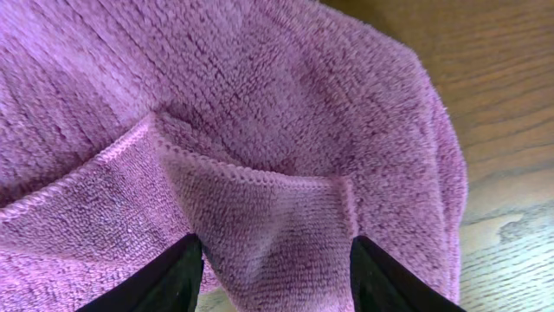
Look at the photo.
Input: left or right to line up w/ the cloth located at x=235, y=121? Tell me briefly.
Output: I'd say left.
Input: To center the gripper's aim on the cloth located at x=235, y=121, which vertical direction in the camera picture? Tell me briefly.
Output: Direction: up.
Input: Going 0.02 m along the direction the fingers point: short of the cloth located at x=235, y=121 still? (yes/no)
Output: yes
